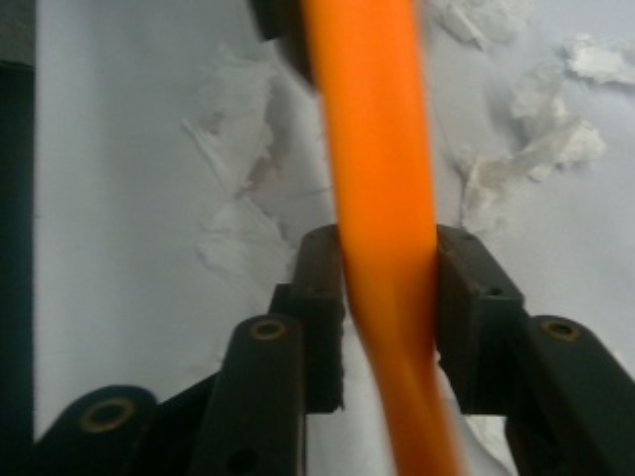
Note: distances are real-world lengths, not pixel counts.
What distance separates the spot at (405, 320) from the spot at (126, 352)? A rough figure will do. Around 140 mm.
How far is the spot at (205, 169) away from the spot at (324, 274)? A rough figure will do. Around 146 mm.
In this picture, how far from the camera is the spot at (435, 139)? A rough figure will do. Around 218 mm.
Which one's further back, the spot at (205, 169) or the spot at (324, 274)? The spot at (205, 169).
